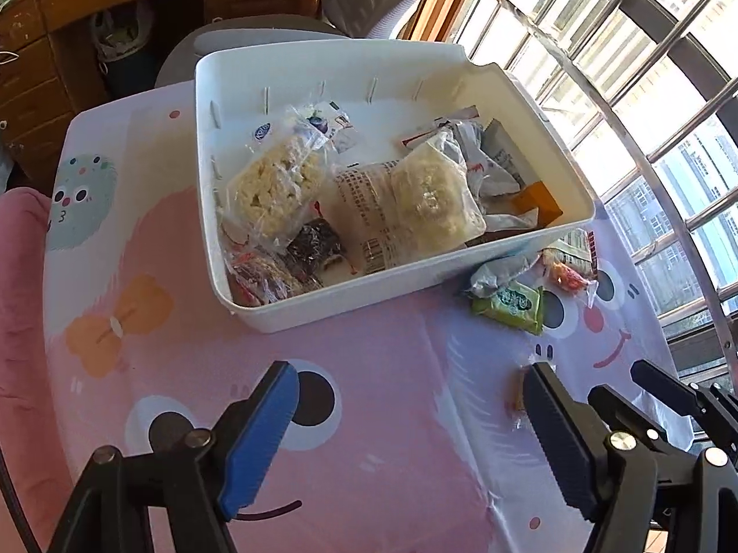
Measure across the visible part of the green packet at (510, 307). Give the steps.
True size: about 4.1 cm
Edge pixels: (504, 325), (519, 283)
Apparent size = sqrt((519 - 504)^2 + (325 - 283)^2) = 45 px
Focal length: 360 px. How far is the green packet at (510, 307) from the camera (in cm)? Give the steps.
Distance = focal length * true size / apparent size = 360 * 4.1 / 45 = 32.8 cm
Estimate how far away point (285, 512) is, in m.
0.21
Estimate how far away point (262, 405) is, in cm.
9.0
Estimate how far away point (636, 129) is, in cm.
45.1
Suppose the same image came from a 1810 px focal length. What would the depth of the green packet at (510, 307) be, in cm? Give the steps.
Distance = focal length * true size / apparent size = 1810 * 4.1 / 45 = 164.9 cm
